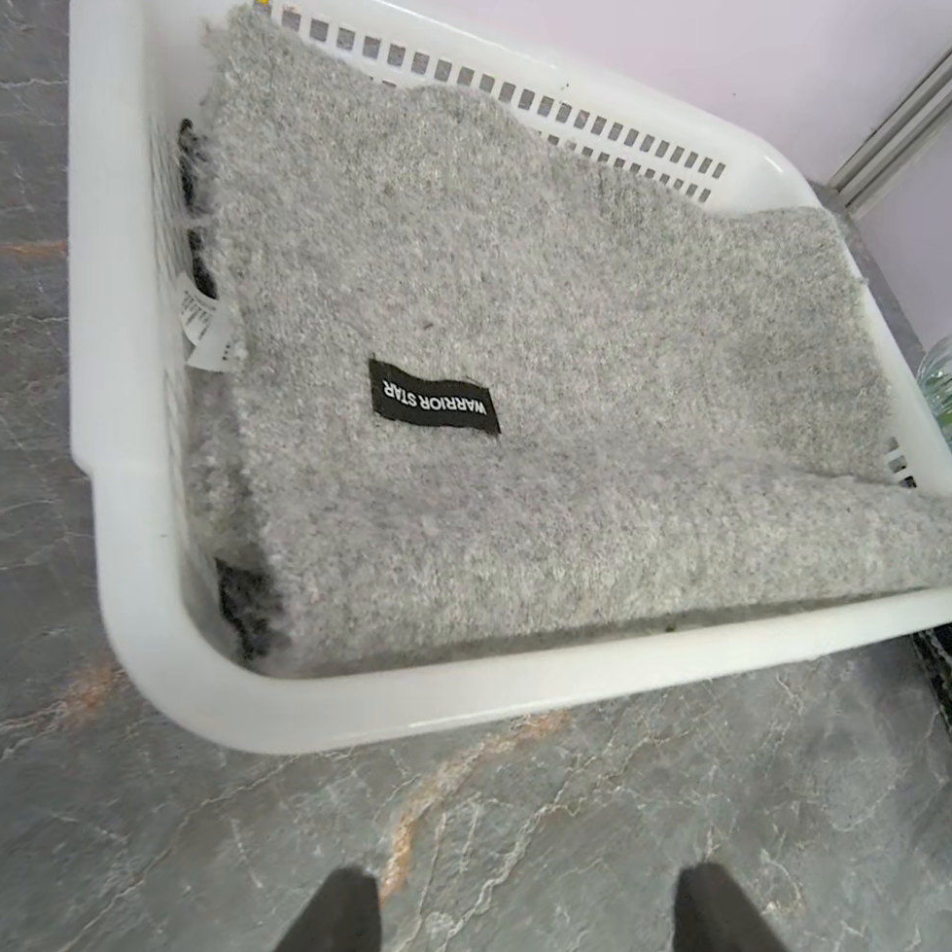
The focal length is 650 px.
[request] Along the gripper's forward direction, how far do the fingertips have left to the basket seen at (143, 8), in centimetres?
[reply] 18.1
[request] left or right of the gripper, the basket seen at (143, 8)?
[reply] left
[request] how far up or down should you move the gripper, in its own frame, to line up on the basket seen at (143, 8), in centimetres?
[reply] up 13.0
